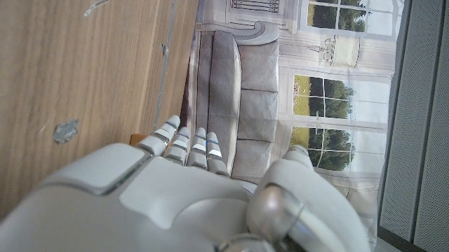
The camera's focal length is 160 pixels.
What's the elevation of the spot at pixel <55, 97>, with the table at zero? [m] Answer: It's 0.000m up.
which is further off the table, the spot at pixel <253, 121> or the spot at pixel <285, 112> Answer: It's the spot at pixel <285, 112>.
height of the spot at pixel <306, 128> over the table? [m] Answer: It's 0.493m up.
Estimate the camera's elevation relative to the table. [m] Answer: The camera is at 0.116m.
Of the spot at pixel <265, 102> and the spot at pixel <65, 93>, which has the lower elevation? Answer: It's the spot at pixel <65, 93>.
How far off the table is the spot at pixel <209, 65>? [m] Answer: It's 0.083m up.
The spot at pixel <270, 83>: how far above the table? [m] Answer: Its height is 0.329m.
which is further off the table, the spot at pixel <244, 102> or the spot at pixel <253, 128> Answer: It's the spot at pixel <253, 128>.
